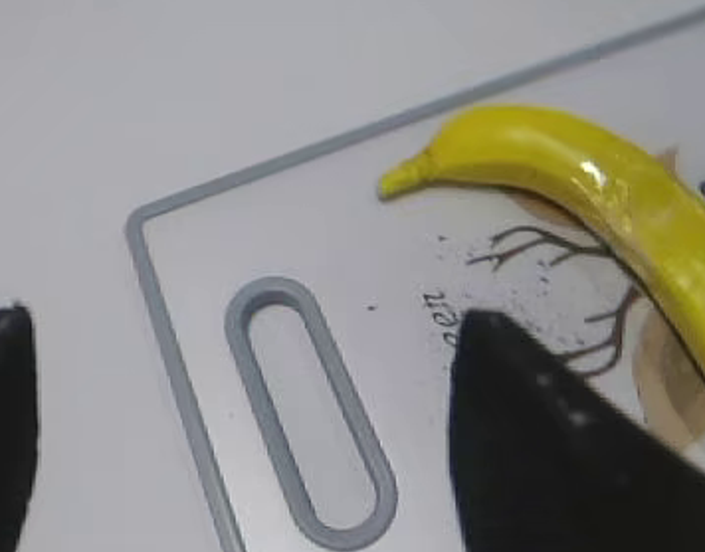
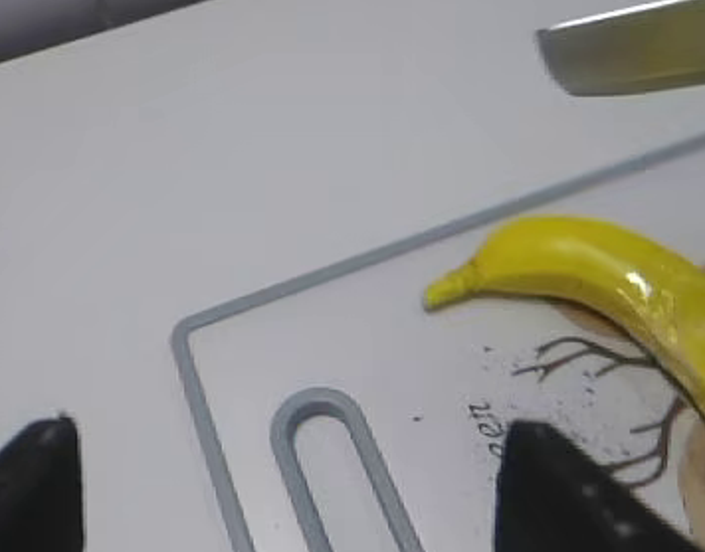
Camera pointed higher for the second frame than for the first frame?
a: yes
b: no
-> a
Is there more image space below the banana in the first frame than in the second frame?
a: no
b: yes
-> b
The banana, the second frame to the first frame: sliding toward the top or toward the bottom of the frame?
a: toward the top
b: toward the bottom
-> a
